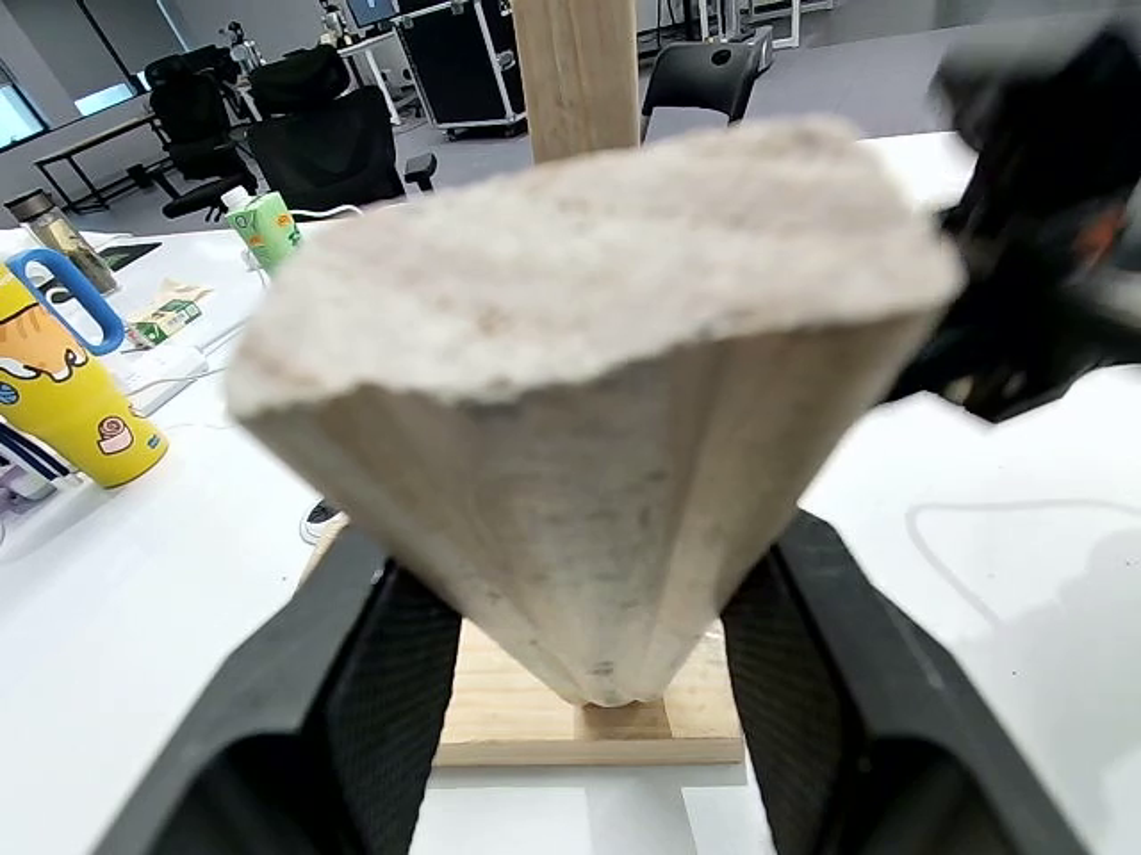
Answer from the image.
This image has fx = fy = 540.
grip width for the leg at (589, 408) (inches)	1.8
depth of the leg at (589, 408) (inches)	1.6
